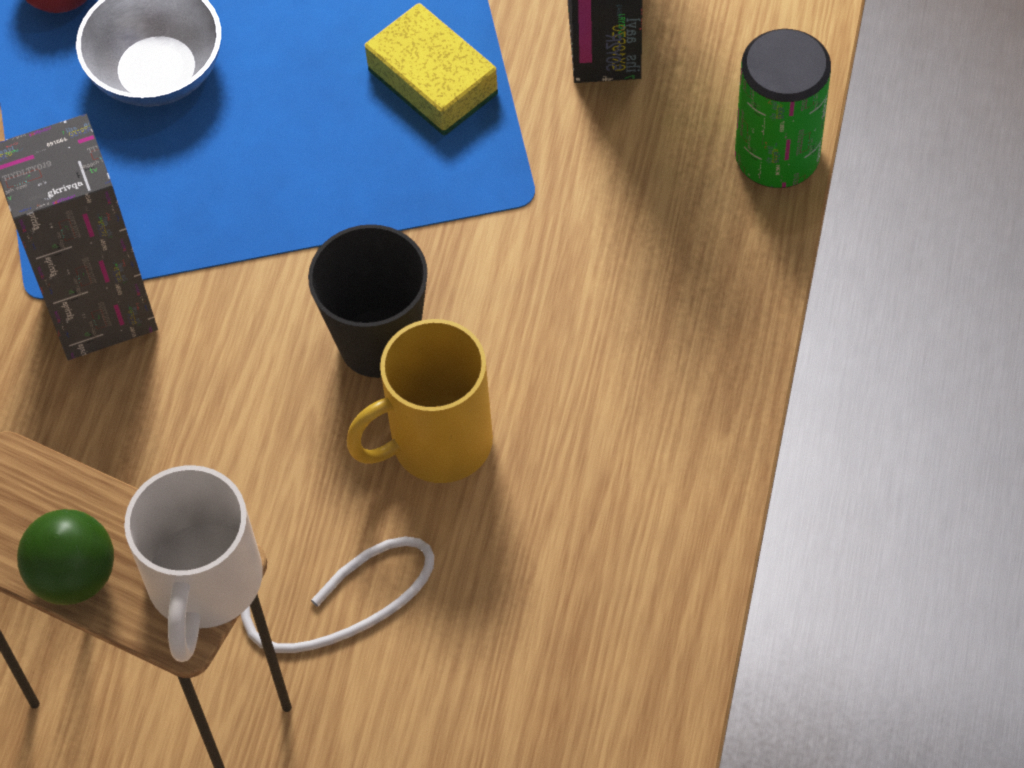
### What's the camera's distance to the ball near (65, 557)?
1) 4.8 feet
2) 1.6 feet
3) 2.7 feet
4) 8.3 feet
1

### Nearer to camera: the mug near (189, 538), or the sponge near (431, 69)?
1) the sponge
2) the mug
2

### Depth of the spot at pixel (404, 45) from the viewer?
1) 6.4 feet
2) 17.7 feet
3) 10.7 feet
1

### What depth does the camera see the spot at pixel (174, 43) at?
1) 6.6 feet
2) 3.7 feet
1

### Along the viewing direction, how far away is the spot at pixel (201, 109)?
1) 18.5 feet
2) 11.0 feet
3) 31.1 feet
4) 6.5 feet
4

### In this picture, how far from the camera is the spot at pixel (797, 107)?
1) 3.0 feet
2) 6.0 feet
2

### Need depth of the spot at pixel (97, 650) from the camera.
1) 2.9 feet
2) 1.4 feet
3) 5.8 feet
3

